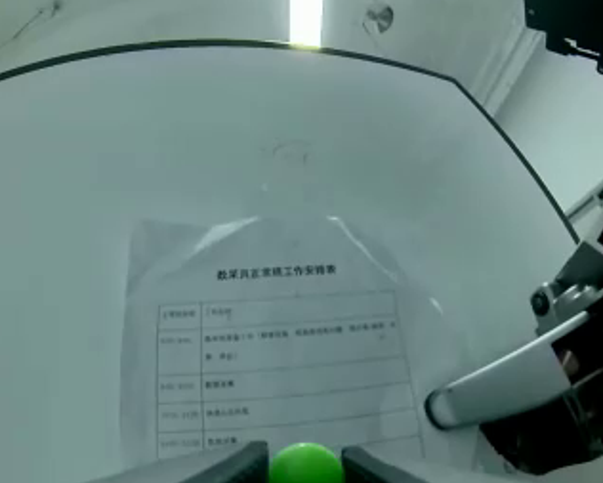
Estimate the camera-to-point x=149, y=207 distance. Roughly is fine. approx. 8in
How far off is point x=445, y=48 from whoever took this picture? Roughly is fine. approx. 90in
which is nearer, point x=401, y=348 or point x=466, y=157 point x=401, y=348
